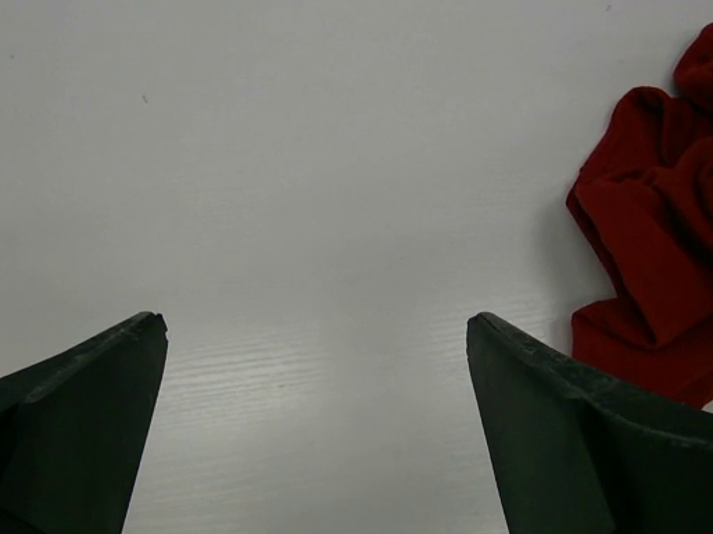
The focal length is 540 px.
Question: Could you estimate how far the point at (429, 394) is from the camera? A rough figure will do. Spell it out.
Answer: Thirty-four centimetres

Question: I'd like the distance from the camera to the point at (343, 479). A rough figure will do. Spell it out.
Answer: Thirty-two centimetres

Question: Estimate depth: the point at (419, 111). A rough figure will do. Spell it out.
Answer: Thirty-nine centimetres

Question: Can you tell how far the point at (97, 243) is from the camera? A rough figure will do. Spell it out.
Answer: Thirty-five centimetres

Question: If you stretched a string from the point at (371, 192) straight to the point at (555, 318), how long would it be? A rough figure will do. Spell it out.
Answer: Fifteen centimetres

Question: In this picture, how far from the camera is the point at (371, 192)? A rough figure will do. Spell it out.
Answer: Thirty-seven centimetres

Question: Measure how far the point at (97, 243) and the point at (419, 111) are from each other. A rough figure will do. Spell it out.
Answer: Twenty-four centimetres

